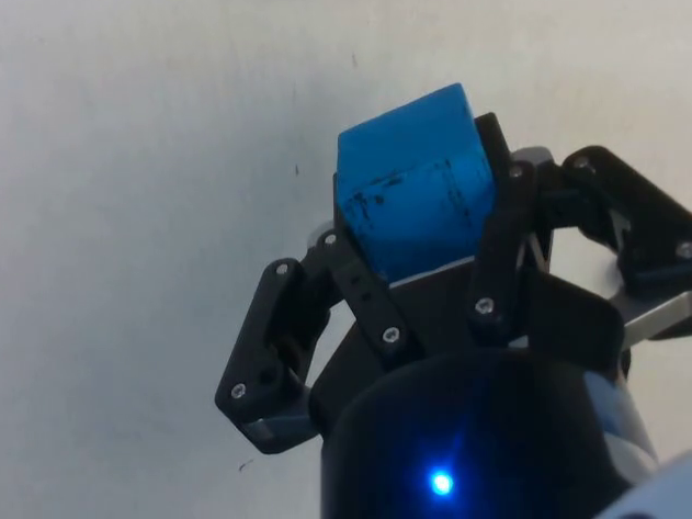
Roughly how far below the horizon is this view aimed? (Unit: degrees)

59 degrees.

